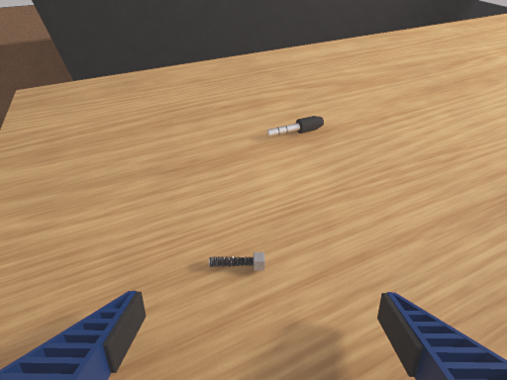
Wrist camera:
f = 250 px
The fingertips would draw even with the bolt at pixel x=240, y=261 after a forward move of 2.6 cm.
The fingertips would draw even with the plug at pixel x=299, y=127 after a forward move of 13.6 cm.
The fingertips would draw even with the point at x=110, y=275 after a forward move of 2.3 cm.
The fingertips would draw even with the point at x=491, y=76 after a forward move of 25.2 cm.
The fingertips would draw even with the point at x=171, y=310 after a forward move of 0.9 cm.
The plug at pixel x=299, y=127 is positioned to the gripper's right.
